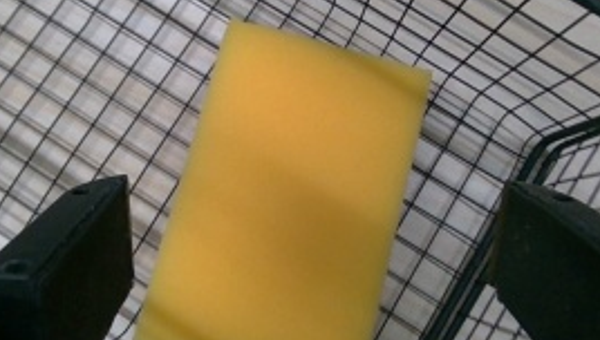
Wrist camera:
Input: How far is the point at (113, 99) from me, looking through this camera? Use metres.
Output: 0.182 metres
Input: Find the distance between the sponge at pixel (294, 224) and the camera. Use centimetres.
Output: 14.7 centimetres
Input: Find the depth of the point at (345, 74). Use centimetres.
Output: 15.5 centimetres
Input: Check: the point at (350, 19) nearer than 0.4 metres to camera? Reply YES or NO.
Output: YES
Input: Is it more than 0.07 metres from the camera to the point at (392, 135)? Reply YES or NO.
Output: YES
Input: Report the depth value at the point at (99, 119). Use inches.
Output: 7.1 inches
